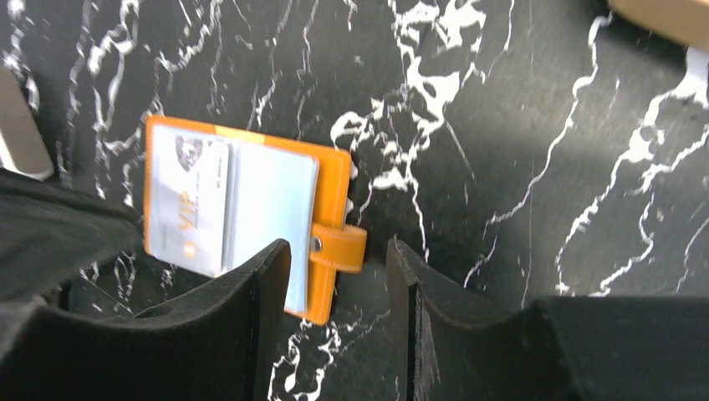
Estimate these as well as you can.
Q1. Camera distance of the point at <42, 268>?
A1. 15.5 cm.

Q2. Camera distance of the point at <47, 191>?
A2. 16.1 cm.

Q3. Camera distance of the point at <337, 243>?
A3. 19.4 cm.

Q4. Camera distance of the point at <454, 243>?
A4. 18.7 cm.

